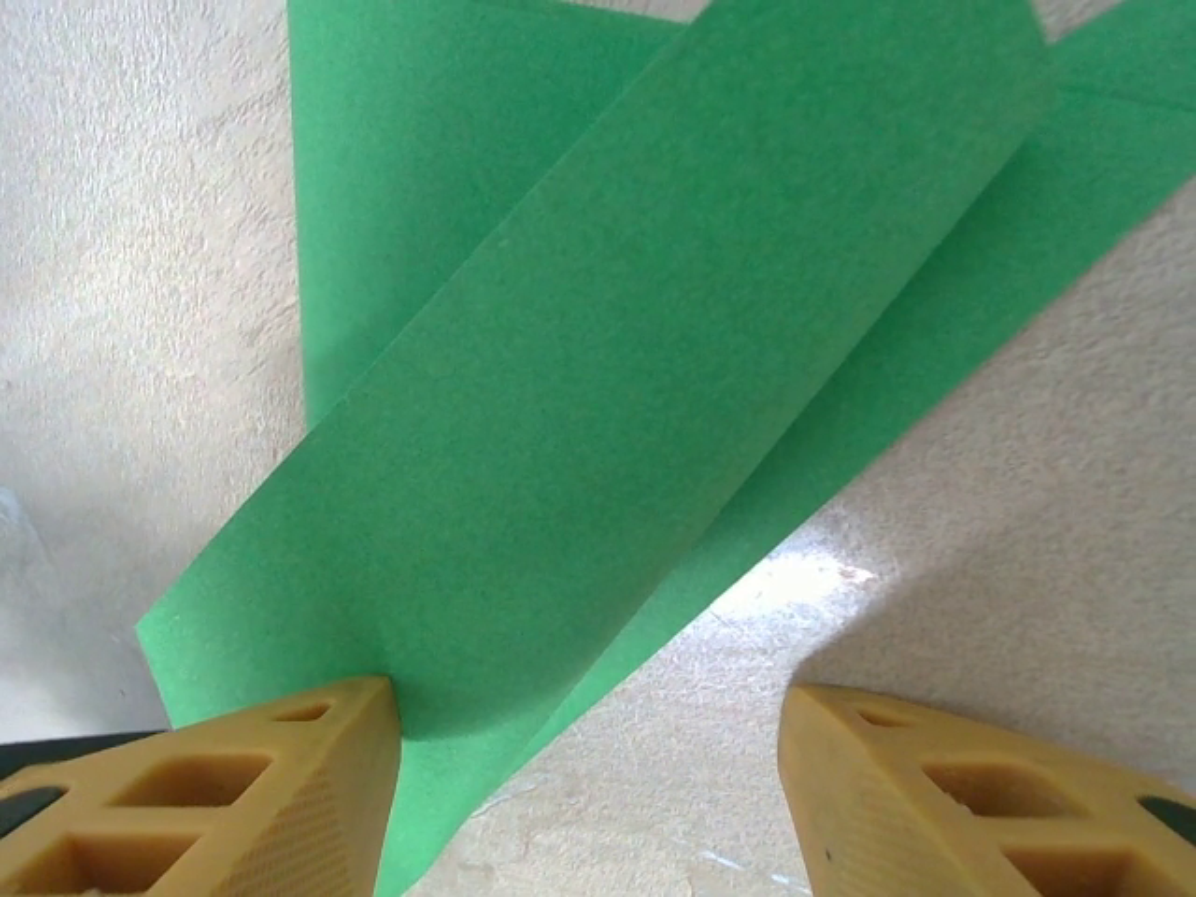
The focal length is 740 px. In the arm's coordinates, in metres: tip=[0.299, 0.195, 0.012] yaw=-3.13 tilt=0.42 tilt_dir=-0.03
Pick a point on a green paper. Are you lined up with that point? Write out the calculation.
Green paper: pixel (567, 421)
Going straight down, the gripper lands at: (614, 683)
Error right in the image ≈ -0.003 m
Error up in the image ≈ 0.041 m
Image right, in the arm's axes = (cos(yaw), sin(yaw)) = (cos(-3.13), sin(-3.13)) = (-1.000, -0.012)
Image up, in the arm's axes = (-sin(yaw), cos(yaw)) = (0.012, -1.000)
Move = error right · image right + error up · image up = -0.003 · (-1.000, -0.012) + 0.041 · (0.012, -1.000) = (0.003, -0.041) m
Target = tip + move = (0.299, 0.195) + (0.003, -0.041) = (0.302, 0.154) m
Length of the move = √(0.003² + (-0.041)²) = 0.041 m
Lined up (within 0.02 m)? 0.041 ≥ 0.02, so no
